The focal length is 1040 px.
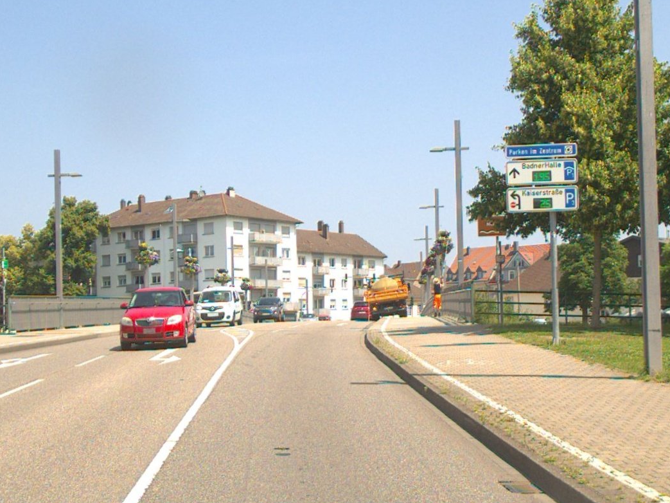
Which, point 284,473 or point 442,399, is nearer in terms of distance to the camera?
point 284,473

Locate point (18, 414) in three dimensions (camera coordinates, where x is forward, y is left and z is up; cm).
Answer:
(1307, 404, -198)

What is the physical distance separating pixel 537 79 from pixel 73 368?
14193 mm

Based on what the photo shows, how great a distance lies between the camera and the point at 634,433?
10018mm

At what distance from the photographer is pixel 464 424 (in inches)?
482

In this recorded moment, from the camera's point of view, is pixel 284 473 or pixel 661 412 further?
pixel 661 412

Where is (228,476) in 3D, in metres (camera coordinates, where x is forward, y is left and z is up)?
(8.74, 0.91, -1.82)

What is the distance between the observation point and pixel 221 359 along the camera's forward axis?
2181 cm

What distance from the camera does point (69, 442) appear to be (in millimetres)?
10469

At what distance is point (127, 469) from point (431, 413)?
5.14 metres

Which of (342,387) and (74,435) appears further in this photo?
(342,387)

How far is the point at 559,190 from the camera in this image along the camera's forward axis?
73.2ft

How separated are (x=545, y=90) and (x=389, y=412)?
1577 cm

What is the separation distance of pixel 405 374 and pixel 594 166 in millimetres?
10125

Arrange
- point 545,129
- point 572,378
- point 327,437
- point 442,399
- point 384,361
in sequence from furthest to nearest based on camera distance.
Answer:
point 545,129
point 384,361
point 572,378
point 442,399
point 327,437

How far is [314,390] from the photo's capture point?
15.8 m

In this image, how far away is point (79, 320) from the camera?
146 feet

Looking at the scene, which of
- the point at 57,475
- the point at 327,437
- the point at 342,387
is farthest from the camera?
the point at 342,387

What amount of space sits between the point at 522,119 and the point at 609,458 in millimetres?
20243

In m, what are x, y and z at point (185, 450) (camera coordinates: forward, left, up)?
(9.90, 1.44, -1.83)

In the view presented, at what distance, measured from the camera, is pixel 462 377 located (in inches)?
631

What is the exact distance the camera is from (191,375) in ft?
59.1

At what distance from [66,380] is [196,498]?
1040 centimetres
